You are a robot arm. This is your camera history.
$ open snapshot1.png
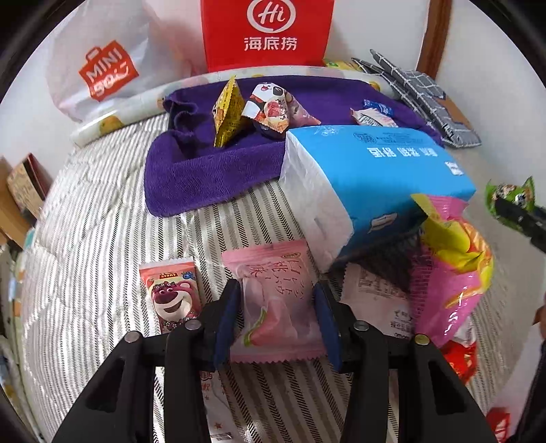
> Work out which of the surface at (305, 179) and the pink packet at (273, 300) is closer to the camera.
pink packet at (273, 300)
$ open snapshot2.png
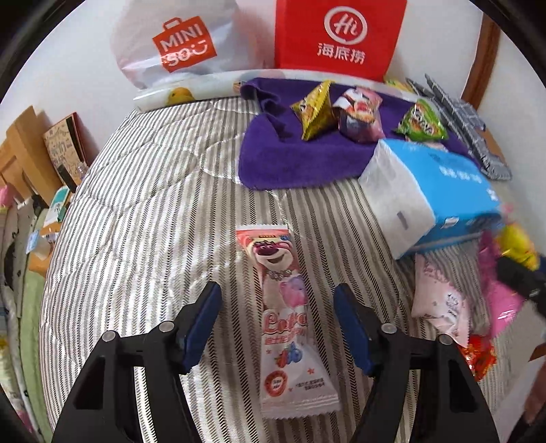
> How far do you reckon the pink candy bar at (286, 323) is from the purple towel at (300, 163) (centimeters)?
11.9
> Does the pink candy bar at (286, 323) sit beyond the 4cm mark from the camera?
Yes.
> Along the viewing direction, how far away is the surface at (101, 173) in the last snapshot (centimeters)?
18.4
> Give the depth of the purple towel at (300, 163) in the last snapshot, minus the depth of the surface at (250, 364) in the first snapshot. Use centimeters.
6.1
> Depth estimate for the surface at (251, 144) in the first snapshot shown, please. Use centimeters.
19.9
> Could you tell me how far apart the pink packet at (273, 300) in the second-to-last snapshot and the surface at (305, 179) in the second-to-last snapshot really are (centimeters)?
7.2
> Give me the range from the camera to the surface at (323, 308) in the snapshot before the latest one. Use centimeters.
8.9
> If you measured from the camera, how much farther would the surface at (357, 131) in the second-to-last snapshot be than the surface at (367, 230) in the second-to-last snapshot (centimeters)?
3.3
